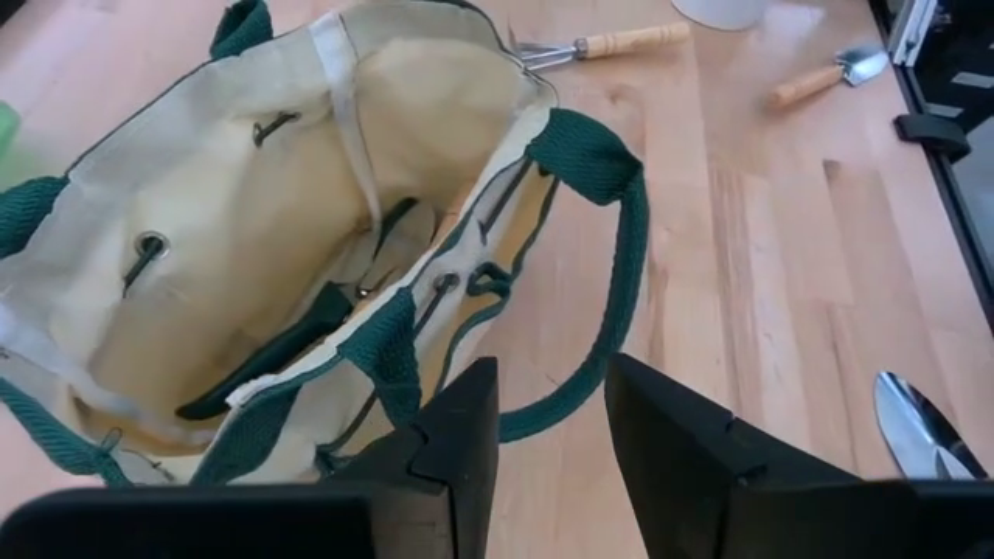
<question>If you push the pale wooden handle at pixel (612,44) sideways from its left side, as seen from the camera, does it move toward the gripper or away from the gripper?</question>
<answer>Away from the gripper</answer>
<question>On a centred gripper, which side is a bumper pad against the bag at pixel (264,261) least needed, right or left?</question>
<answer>Right</answer>
